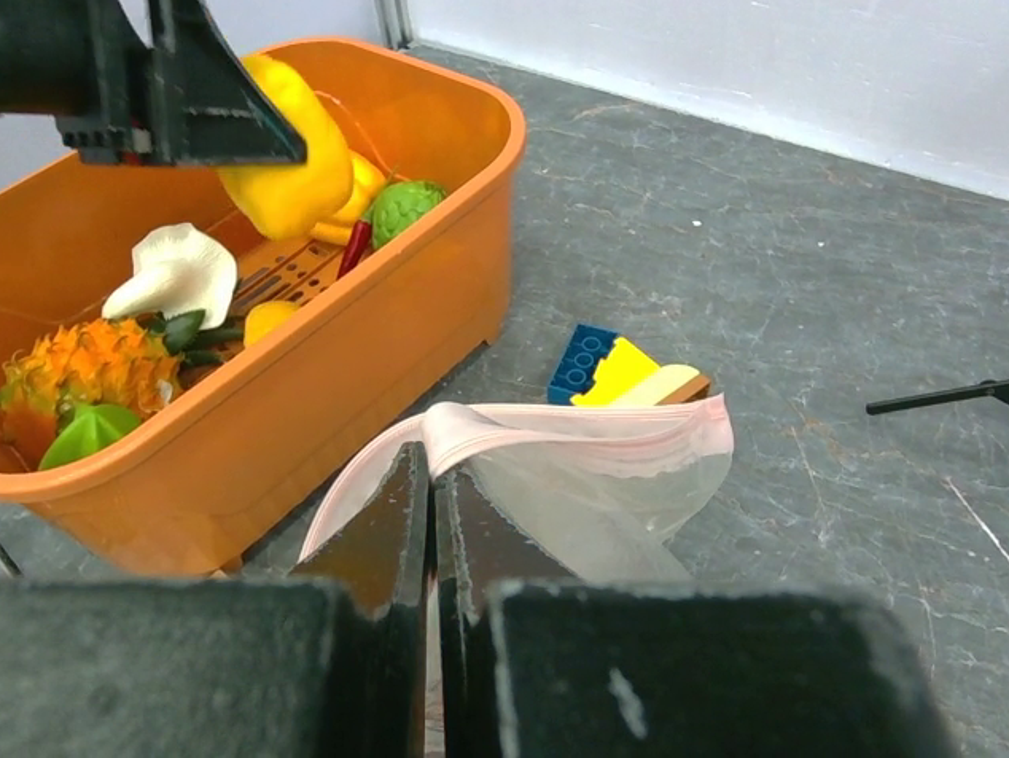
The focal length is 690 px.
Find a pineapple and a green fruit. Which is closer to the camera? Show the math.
Pineapple: pixel (104, 360), depth ≈ 41.5 cm
Green fruit: pixel (408, 199), depth ≈ 51.1 cm
Depths: 41.5 < 51.1
Closer: pineapple
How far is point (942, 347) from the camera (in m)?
0.474
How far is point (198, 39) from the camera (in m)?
0.305
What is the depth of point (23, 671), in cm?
3.1
